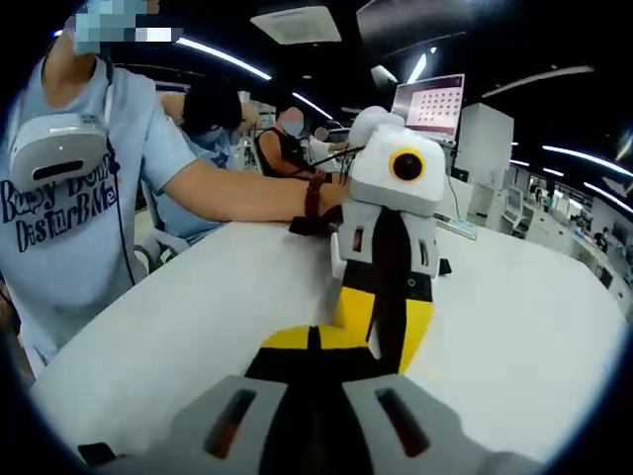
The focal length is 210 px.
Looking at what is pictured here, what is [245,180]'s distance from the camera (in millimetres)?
281

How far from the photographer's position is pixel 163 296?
13.2cm

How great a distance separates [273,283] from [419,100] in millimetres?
723

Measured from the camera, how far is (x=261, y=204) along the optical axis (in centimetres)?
27.3

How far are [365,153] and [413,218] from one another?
0.070 meters

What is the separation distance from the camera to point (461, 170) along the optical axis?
3522 mm

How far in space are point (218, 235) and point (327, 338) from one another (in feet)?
0.661

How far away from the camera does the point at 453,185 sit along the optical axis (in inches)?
56.67

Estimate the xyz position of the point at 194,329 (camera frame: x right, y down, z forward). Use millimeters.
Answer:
(-81, 62, 113)

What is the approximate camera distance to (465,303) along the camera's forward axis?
152 mm

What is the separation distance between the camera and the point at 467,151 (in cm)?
335.3

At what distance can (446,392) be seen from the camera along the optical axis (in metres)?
0.079

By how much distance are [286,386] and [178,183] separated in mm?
310

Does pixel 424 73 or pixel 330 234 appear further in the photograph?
pixel 424 73

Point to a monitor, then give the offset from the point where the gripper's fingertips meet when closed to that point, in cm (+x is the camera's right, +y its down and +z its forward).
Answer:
(427, 104), offset (34.5, -47.7, 36.7)

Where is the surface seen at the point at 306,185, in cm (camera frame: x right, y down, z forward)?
(-1.3, -7.0, 28.0)

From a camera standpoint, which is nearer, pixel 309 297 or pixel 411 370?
pixel 411 370

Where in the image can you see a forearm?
(247, 193)

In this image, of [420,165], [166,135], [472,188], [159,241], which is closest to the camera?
[420,165]
